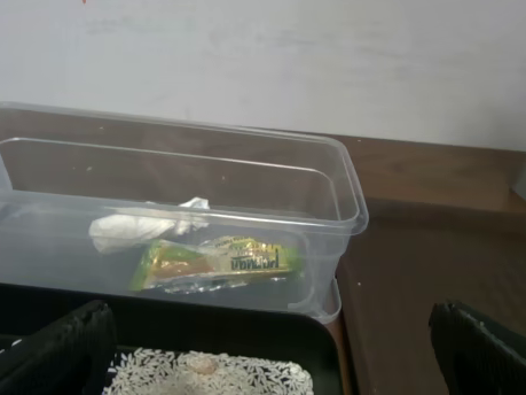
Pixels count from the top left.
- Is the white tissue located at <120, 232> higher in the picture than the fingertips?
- Yes
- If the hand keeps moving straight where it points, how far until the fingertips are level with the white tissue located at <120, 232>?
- 5.5 inches
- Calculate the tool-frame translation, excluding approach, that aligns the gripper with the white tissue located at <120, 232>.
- 4.0 inches to the left, 2.5 inches down
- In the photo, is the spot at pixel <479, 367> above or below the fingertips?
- Below
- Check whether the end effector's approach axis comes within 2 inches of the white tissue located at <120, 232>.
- No
